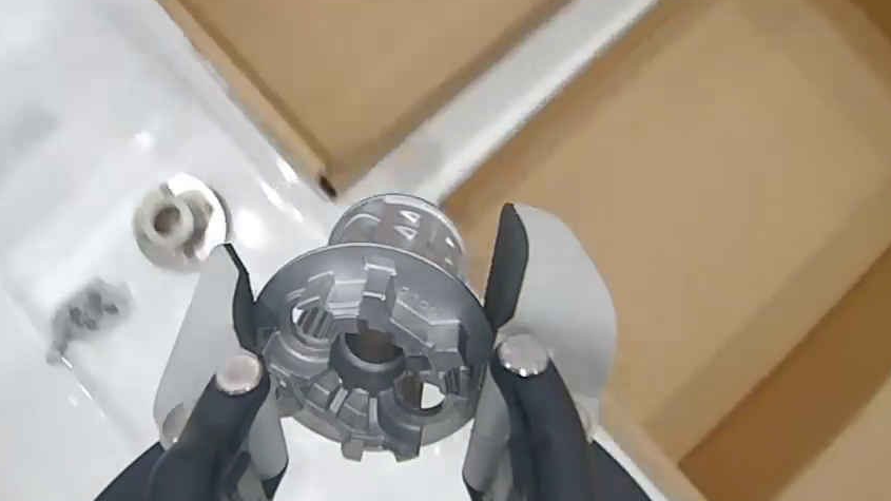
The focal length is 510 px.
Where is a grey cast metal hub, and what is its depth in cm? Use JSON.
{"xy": [371, 328], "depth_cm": 10.8}
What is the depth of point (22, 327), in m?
0.30
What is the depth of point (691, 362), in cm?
30.0
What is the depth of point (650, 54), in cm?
31.5
